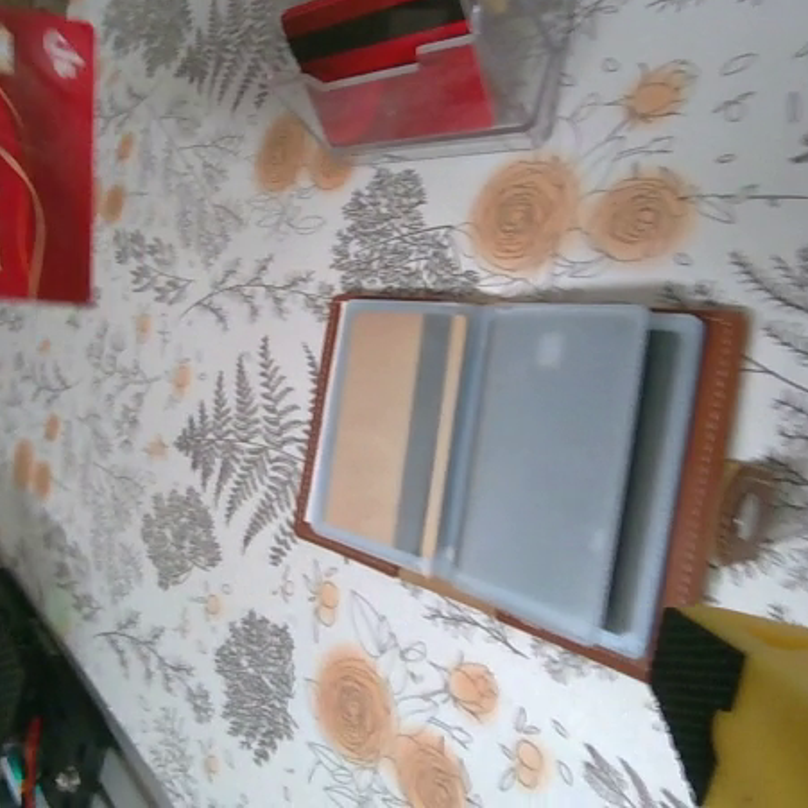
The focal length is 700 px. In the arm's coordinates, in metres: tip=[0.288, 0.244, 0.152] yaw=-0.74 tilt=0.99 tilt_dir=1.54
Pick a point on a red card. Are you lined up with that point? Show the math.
Red card: at (2, 226)
Where the gripper would land, going straight down: (685, 592)
Error right in the image ≈ -0.134 m
Error up in the image ≈ 0.109 m
Image right, in the arm's axes = (cos(yaw), sin(yaw)) = (cos(-0.74), sin(-0.74)) = (0.738, -0.674)
Image up, in the arm's axes = (-sin(yaw), cos(yaw)) = (0.674, 0.738)
Move = error right × image right + error up × image up = -0.134 × (0.738, -0.674) + 0.109 × (0.674, 0.738) = (-0.025, 0.171) m
Goal = tip + move = (0.288, 0.244) + (-0.025, 0.171) = (0.263, 0.415) m
Distance to move = √((-0.025)² + 0.171²) = 0.173 m
Lined up (within 0.02 m)? 0.173 ≥ 0.02, so no
